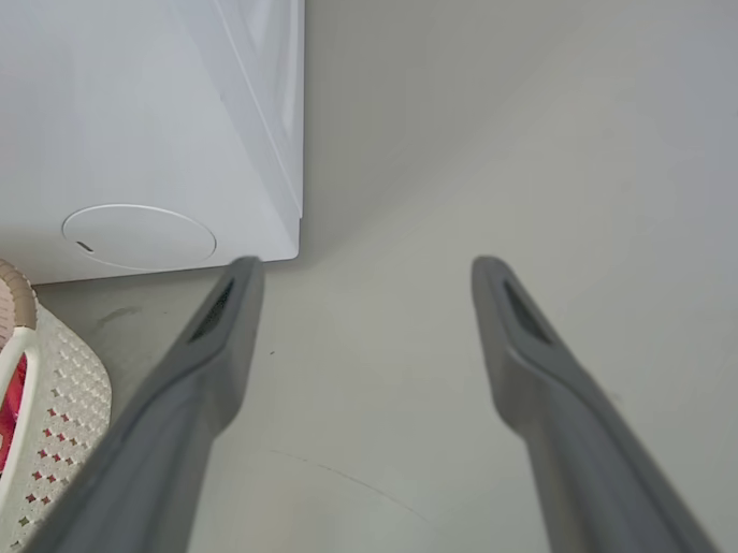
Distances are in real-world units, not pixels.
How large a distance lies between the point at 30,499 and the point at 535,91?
55.1 centimetres

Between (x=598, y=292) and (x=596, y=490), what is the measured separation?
0.413 meters

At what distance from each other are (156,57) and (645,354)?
0.401 m

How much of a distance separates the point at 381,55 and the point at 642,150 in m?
0.298

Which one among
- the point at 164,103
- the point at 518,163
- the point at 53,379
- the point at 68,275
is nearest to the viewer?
the point at 164,103

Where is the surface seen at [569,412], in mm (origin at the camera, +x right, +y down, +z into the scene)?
(29, 19, 78)

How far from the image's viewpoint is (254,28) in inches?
14.71

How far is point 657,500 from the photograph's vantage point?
0.066 meters

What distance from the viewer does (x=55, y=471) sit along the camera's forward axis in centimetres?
34.0

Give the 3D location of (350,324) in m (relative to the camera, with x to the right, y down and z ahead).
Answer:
(-0.017, 0.041, 0.461)

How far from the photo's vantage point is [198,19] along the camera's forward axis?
0.255 m

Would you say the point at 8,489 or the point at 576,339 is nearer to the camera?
the point at 8,489

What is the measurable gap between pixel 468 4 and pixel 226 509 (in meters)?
0.591

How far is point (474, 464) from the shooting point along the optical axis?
40.2 cm

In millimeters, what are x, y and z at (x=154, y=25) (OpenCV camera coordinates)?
(-100, -117, 236)

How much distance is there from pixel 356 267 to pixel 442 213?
0.317ft

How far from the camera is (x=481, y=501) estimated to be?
0.391 metres

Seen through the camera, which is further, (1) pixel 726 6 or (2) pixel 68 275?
(1) pixel 726 6

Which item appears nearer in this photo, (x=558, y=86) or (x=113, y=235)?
(x=113, y=235)

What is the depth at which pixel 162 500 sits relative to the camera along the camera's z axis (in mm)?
64

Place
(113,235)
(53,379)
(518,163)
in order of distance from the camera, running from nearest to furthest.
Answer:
(53,379) < (113,235) < (518,163)

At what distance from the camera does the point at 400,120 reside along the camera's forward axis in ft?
1.813

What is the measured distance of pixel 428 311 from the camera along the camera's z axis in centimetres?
45.7
